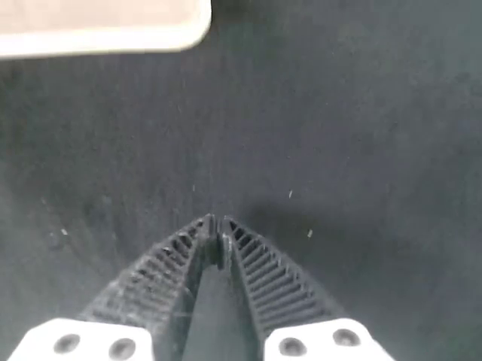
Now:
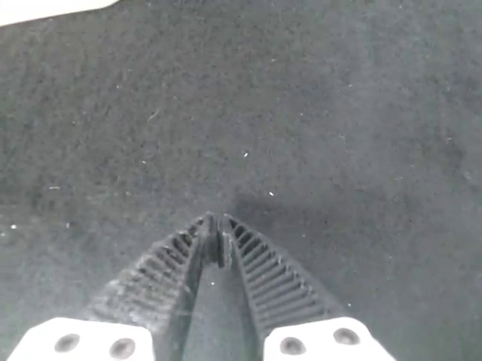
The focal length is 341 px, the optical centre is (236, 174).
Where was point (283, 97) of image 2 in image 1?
[328, 140]
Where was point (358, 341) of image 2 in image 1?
on the gripper
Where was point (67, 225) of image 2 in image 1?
[112, 232]
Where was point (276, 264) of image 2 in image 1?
moved
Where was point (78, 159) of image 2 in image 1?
[131, 172]
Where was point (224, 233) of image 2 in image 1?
moved
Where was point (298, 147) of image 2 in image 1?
[337, 189]
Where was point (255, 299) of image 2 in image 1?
moved
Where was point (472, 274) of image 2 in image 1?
out of view
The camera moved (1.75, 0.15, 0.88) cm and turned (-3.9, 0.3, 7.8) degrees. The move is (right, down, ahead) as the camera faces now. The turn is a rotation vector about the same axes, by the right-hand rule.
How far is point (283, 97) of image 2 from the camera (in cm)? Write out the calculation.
In image 1: (328, 140)
Lens distortion: small
Corrected for the turn = (328, 140) rotated by (3.9, -0.3, -7.8) degrees = (320, 104)
Shift in x = 320 - 283 = 37 px
Pixels from centre = 320 - 236 = 84 px
Depth = (focal length * move right - pixels from centre * move ahead) / shift = (341 * 1.75 - 84 * 0.88) / 37 = (596.75 - 73.92) / 37 = 522.83 / 37 = 14.1 cm
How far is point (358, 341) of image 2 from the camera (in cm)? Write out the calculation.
In image 1: it moves with the camera, so can't triangulate
Estimated depth: about 7.5 cm
